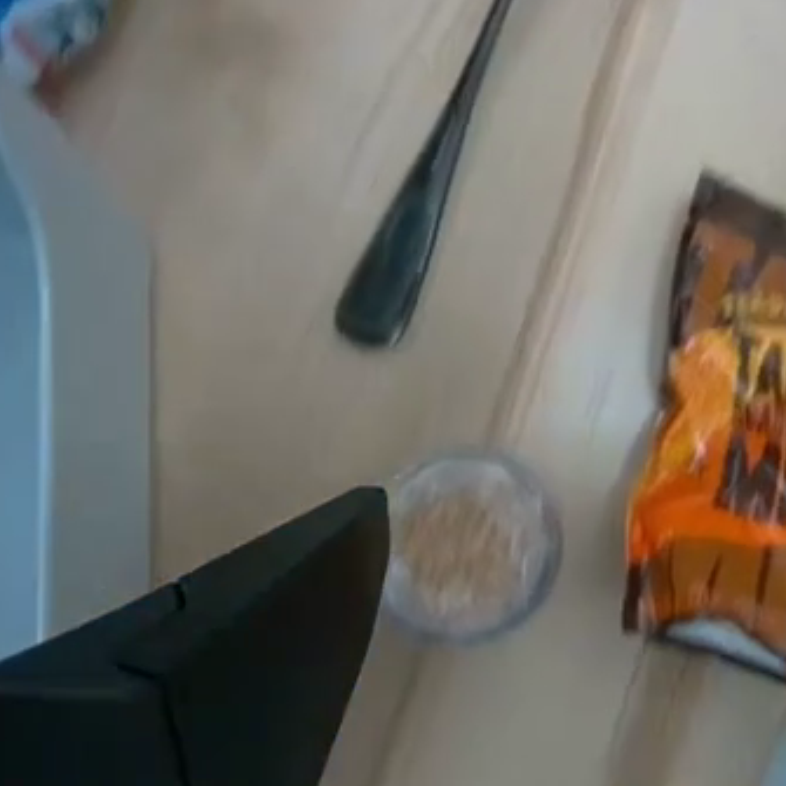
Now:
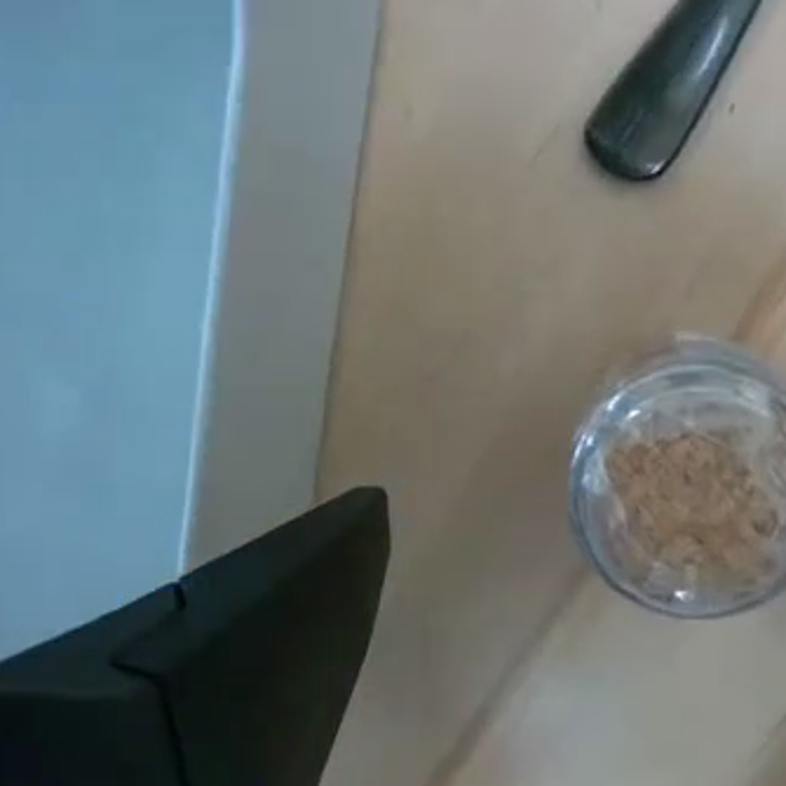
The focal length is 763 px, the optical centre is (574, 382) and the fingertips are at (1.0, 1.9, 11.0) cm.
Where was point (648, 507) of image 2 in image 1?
[425, 560]
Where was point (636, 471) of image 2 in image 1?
[408, 536]
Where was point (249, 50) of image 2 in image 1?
[53, 274]
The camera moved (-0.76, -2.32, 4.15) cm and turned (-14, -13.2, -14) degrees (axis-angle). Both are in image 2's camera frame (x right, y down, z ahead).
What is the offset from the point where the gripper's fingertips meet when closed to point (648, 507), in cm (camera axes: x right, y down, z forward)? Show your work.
Match in image 1: (425, 560)
Lens distortion: small
Without the rotation = (425, 560) rotated by (14, 13.2, 14) degrees = (589, 351)
Disparity in y = 351 - 507 = -156 px
Pixels from centre = 351 - 382 = -31 px
Depth = (focal length · move down - pixels from centre · move ahead) / disparity = (763 · (-2.32) - (-31) · 4.15) / (-156) = (-1770.16 - (-128.65)) / (-156) = -1641.51 / (-156) = 10.5 cm
Right of the camera = (x - centre x) · depth / focal length = (648 - 574) · 10.5 / 763 = 1.0 cm
Down from the camera = (y - centre y) · depth / focal length = (507 - 382) · 10.5 / 763 = 1.7 cm
Offset = (right, down, depth) - fingertips = (1.0, 1.7, 10.5) - (1.0, 1.9, 11.0) = (0.0, -0.2, -0.5) cm
Between the fingers? yes
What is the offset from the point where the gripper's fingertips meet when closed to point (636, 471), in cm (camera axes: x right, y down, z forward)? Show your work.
Match in image 1: (408, 536)
Lens distortion: small
Without the rotation = (408, 536) rotated by (14, 13.2, 14) degrees = (578, 325)
Disparity in y = 325 - 471 = -146 px
Pixels from centre = 325 - 382 = -57 px
Depth = (focal length · move down - pixels from centre · move ahead) / disparity = (763 · (-2.32) - (-57) · 4.15) / (-146) = (-1770.16 - (-236.55)) / (-146) = -1533.61 / (-146) = 10.5 cm
Right of the camera = (x - centre x) · depth / focal length = (636 - 574) · 10.5 / 763 = 0.9 cm
Down from the camera = (y - centre y) · depth / focal length = (471 - 382) · 10.5 / 763 = 1.2 cm
Offset = (right, down, depth) - fingertips = (0.9, 1.2, 10.5) - (1.0, 1.9, 11.0) = (-0.1, -0.7, -0.5) cm
Between the fingers? yes
